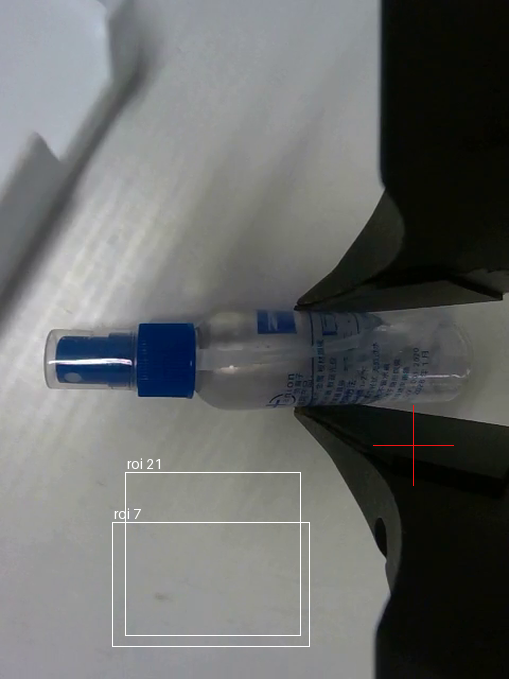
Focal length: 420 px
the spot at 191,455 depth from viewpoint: 14.3 cm.
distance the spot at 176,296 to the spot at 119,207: 3.4 cm.
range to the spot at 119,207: 13.4 cm.
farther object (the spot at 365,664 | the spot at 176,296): The spot at 365,664.
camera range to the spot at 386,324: 13.4 cm.
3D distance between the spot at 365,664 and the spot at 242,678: 5.1 cm.
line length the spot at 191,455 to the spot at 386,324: 7.9 cm.
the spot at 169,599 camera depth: 14.3 cm.
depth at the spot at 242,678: 15.1 cm.
